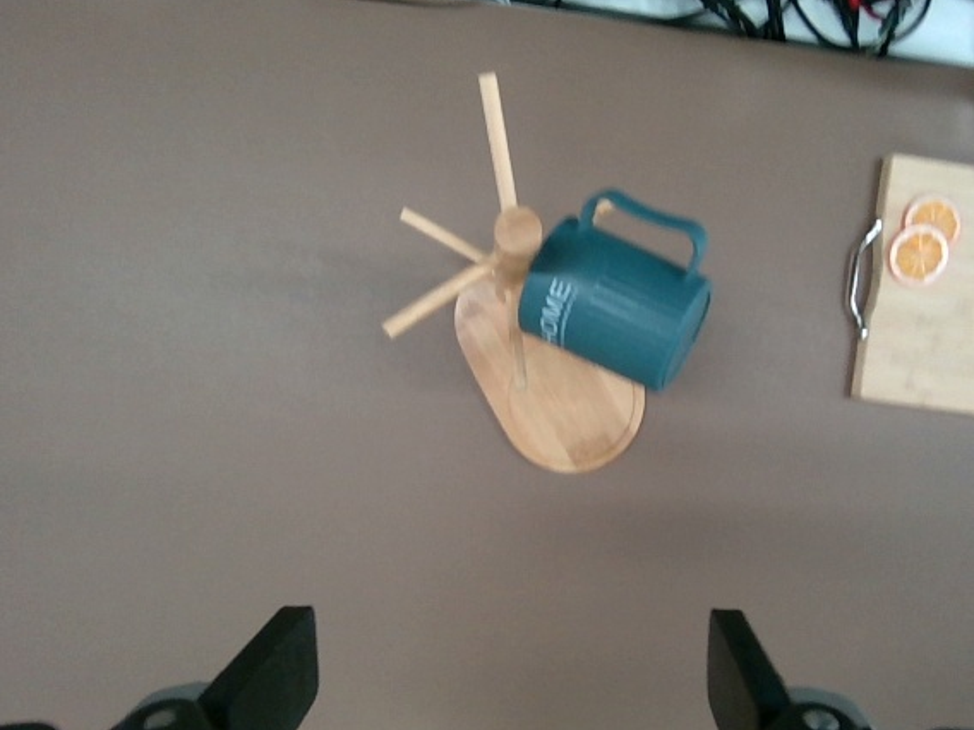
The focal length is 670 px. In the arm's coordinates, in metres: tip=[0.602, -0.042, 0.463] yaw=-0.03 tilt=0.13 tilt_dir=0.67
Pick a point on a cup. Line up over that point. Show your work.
Cup: at (604, 297)
Where the gripper would land: (497, 461)
Error right in the image ≈ 0.061 m
Error up in the image ≈ 0.118 m
Image right, in the arm's axes = (cos(yaw), sin(yaw)) = (cos(-0.03), sin(-0.03)) = (1.000, -0.030)
Image up, in the arm's axes = (-sin(yaw), cos(yaw)) = (0.030, 1.000)
Move = error right × image right + error up × image up = 0.061 × (1.000, -0.030) + 0.118 × (0.030, 1.000) = (0.065, 0.116) m
Target = tip + move = (0.602, -0.042) + (0.065, 0.116) = (0.667, 0.074) m
Distance to move = √(0.065² + 0.116²) = 0.133 m
Lined up already (within 0.02 m)? 0.133 ≥ 0.02, so no
